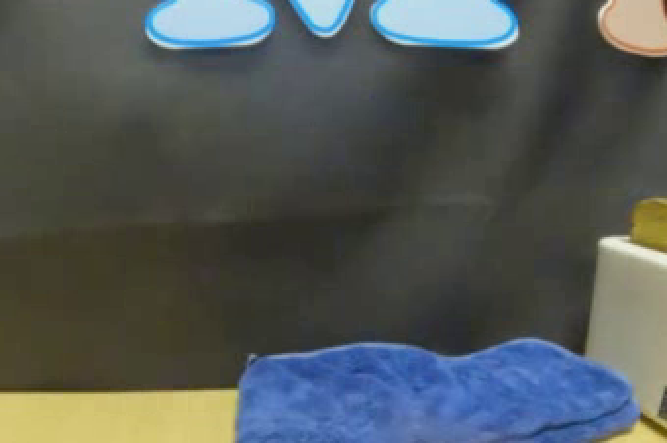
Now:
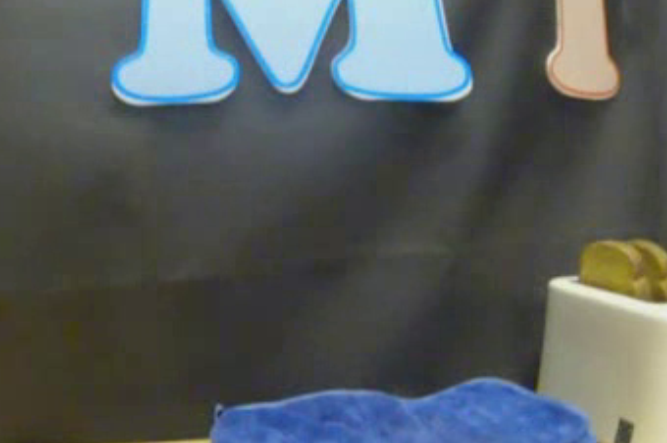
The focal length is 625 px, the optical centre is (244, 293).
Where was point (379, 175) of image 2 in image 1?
[421, 122]
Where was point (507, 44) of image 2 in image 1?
out of view
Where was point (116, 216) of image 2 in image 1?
[151, 161]
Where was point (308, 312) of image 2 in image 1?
[346, 262]
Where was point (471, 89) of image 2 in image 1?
[518, 38]
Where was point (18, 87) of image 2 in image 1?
[55, 35]
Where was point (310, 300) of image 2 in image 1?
[348, 250]
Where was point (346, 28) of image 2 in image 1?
out of view
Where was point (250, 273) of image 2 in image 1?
[286, 220]
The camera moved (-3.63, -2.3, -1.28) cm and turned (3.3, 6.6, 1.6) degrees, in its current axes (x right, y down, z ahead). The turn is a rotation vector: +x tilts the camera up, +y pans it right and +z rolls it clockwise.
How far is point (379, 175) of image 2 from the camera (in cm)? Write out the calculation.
In image 1: (421, 122)
Lens distortion: too large to triangulate
Estimated depth ≈ 62.8 cm
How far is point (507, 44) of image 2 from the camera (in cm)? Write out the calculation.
In image 1: out of view, so can't triangulate
Estimated depth ≈ 62.1 cm
